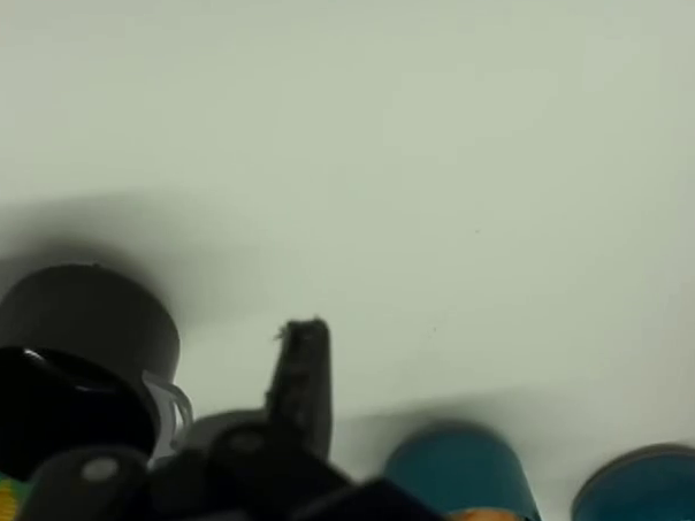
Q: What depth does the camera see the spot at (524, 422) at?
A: It's roughly 62.0 centimetres from the lens.
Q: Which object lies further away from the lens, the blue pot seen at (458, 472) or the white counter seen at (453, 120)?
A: The blue pot is further.
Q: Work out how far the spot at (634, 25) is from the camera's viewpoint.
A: I'd estimate 45.7 centimetres.
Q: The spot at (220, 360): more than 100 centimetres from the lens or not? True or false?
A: False.
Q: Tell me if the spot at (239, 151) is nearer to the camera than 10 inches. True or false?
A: False.
